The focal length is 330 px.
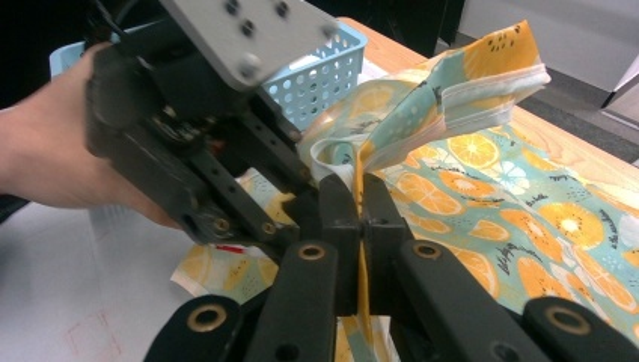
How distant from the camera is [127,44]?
4.79 inches

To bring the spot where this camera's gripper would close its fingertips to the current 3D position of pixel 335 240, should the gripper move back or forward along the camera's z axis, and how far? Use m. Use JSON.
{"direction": "back", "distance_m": 0.030}

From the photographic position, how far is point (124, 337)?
23.6 cm

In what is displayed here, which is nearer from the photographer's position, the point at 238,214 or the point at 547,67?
the point at 238,214

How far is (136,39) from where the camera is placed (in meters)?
0.119

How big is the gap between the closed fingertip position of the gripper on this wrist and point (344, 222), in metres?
0.028

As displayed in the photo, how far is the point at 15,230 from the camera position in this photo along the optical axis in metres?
0.305

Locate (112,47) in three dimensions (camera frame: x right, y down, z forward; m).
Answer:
(-0.080, -0.052, 0.126)

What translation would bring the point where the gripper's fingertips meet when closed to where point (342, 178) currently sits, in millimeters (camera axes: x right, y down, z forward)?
(0, -9, 6)

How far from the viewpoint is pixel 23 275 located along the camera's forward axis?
274mm

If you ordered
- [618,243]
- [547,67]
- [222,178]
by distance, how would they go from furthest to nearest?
[547,67] > [618,243] > [222,178]

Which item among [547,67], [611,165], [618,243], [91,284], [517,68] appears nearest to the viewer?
[517,68]

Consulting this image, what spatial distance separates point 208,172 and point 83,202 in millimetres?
79

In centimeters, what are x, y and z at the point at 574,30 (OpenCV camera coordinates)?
(99.3, -58.3, 125.5)

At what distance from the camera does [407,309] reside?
7.2 cm

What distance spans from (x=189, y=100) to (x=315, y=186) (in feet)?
0.245

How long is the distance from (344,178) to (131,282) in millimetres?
233

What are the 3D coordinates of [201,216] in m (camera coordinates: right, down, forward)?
(-0.046, 0.014, 0.129)

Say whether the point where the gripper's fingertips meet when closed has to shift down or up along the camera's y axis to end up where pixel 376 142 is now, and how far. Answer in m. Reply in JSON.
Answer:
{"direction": "up", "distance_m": 0.022}

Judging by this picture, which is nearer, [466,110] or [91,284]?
[466,110]

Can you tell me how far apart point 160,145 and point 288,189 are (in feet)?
0.229

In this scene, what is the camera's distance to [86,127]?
0.124 meters

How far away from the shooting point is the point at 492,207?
259 mm

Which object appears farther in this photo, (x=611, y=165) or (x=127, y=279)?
(x=611, y=165)

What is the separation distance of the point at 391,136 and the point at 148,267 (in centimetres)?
24.6

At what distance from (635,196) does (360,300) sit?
369mm

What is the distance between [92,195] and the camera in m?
0.156
